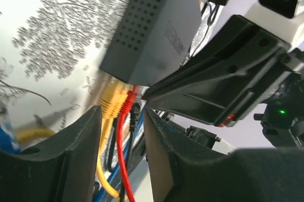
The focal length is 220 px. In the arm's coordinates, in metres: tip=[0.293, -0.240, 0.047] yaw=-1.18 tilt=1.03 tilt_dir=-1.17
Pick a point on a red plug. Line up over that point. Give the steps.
Red plug: pixel (131, 97)
Spot straight below the gripper: (88, 94)
Gap right in the image: about 0.032 m
Gap up in the image: about -0.027 m
Image right, in the arm's axes = (cos(yaw), sin(yaw)) = (cos(-1.18), sin(-1.18)) = (0.381, -0.925)
Image up, in the arm's axes = (-sin(yaw), cos(yaw)) = (0.925, 0.381)
Move = gap right * image right + gap up * image up = 0.032 * (0.381, -0.925) + (-0.027) * (0.925, 0.381) = (-0.013, -0.040) m
Target = tip + move = (0.293, -0.240) + (-0.013, -0.040) = (0.280, -0.280) m
Length of the move = sqrt((-0.013)^2 + (-0.040)^2) = 0.042 m
Lined up before moving (within 0.02 m)? 0.042 >= 0.02, so no
